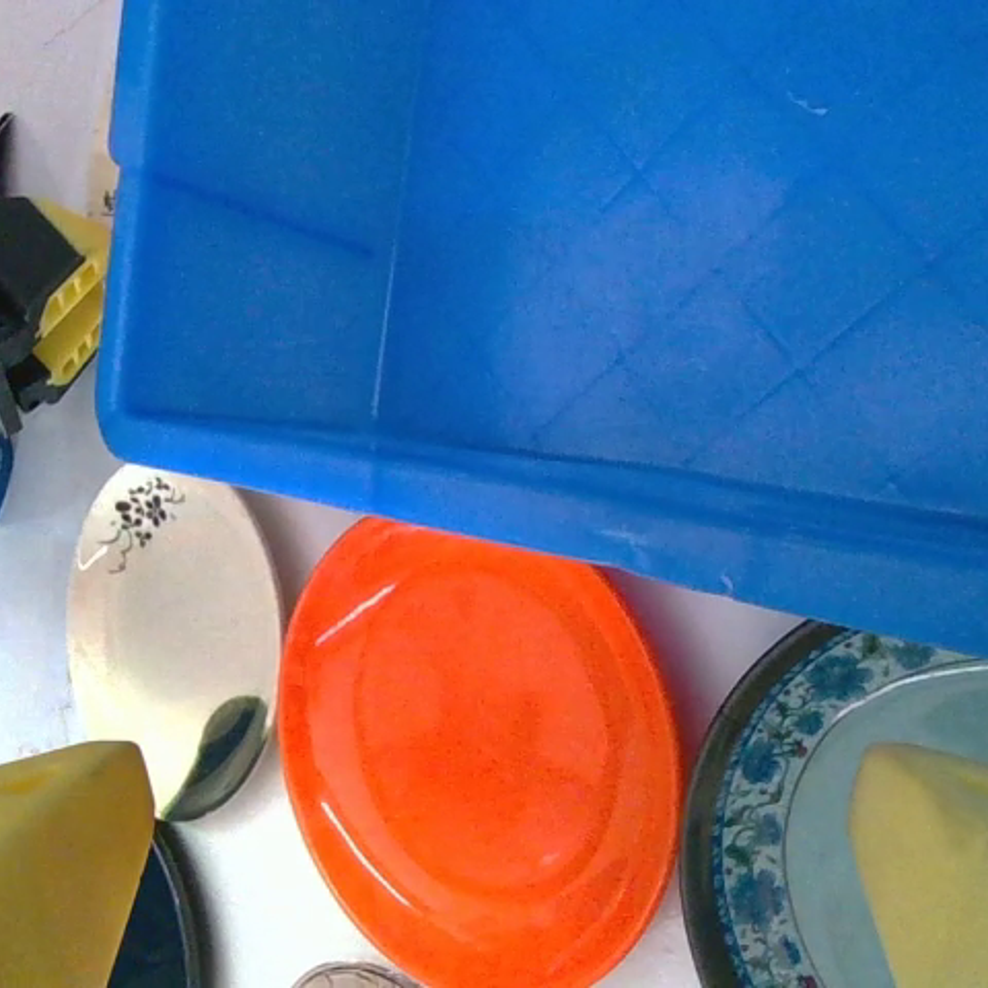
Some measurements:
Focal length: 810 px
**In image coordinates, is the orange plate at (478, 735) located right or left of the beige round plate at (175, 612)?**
right

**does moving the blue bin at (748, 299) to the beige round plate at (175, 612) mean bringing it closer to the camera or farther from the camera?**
farther

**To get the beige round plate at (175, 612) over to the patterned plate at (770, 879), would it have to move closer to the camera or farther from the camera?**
closer

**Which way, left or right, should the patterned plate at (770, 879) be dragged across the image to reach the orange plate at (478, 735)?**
left

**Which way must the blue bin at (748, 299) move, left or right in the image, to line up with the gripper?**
left

